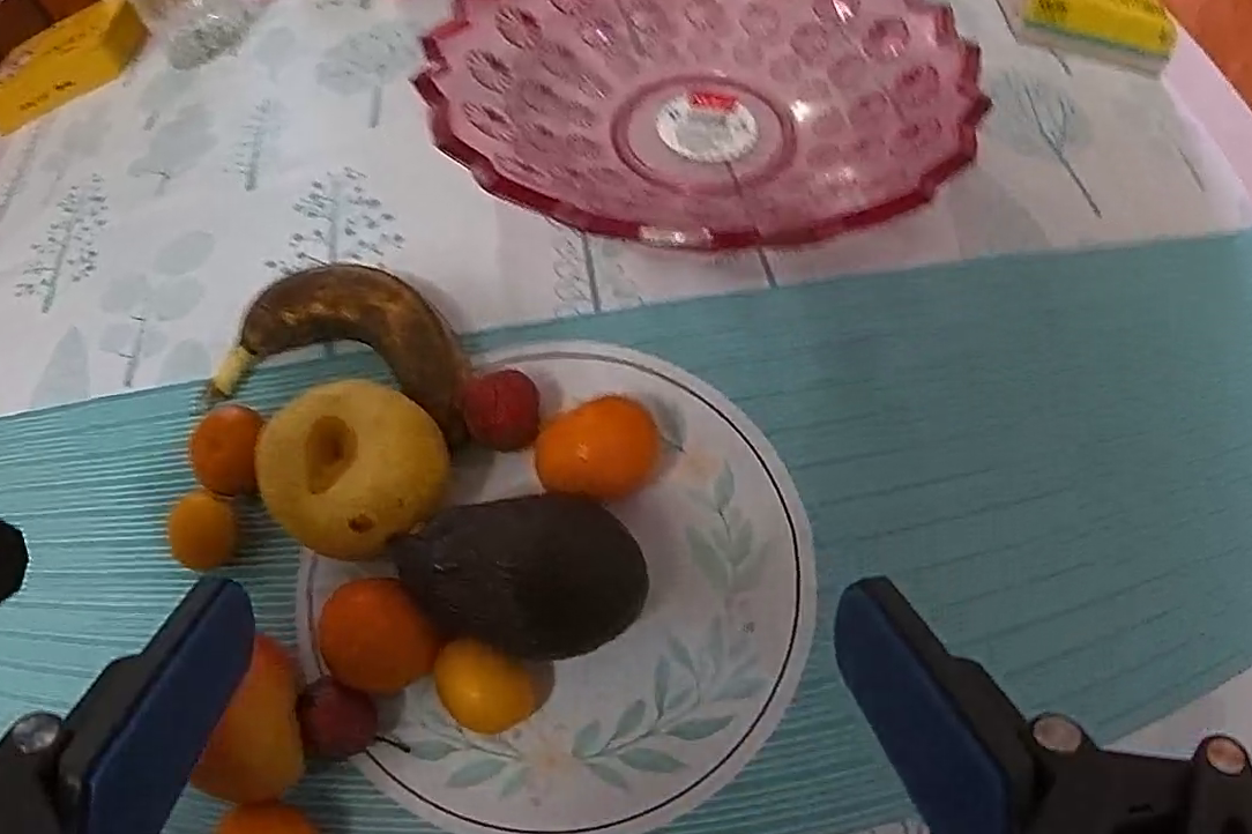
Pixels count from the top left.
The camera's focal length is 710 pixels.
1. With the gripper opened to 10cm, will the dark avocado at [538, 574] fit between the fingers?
Yes
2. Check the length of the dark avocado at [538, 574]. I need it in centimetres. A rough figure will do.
8
